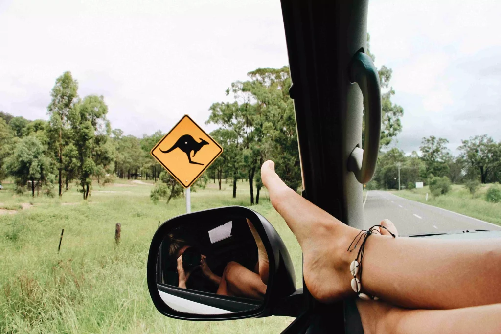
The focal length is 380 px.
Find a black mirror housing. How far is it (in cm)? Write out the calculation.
Position in the image: (275, 268)
Opposite edges: (148, 263), (293, 272)
Apparent span = sqrt((293 - 148)^2 + (272 - 263)^2) = 145 px
Actual span: about 23.2 cm
Depth = focal length * actual span / apparent span = 380 * 23.2 / 145 = 60.8 cm
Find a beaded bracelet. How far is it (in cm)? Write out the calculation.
Position in the image: (358, 259)
Opposite edges: (358, 297), (369, 229)
Apparent span = sqrt((369 - 358)^2 + (297 - 229)^2) = 69 px
Actual span: about 8.1 cm
Depth = focal length * actual span / apparent span = 380 * 8.1 / 69 = 44.6 cm
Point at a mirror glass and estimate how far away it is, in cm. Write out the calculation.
Position in the image: (212, 265)
Opposite edges: (157, 267), (267, 263)
Apparent span = sqrt((267 - 157)^2 + (267 - 263)^2) = 110 px
Actual span: about 19.2 cm
Depth = focal length * actual span / apparent span = 380 * 19.2 / 110 = 66.3 cm
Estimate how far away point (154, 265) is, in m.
0.738
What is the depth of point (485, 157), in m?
0.614
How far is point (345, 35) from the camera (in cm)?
59.9
